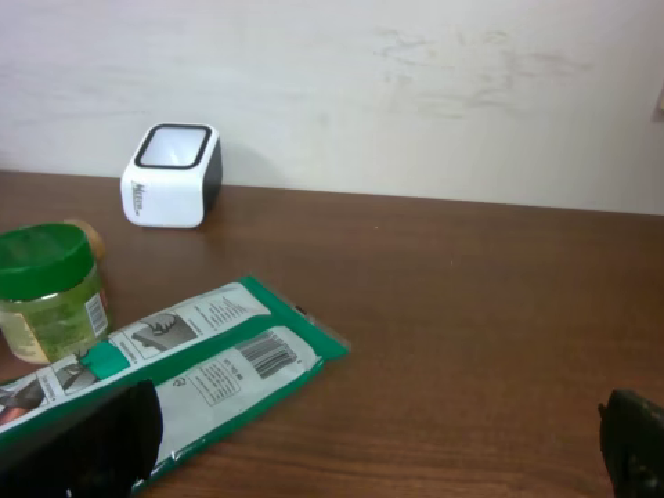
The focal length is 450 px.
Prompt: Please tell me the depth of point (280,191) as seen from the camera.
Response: 63 centimeters

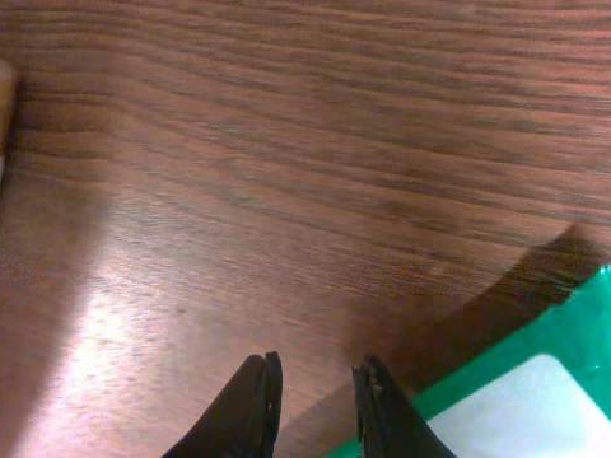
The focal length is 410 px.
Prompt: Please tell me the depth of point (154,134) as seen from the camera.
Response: 12 centimeters

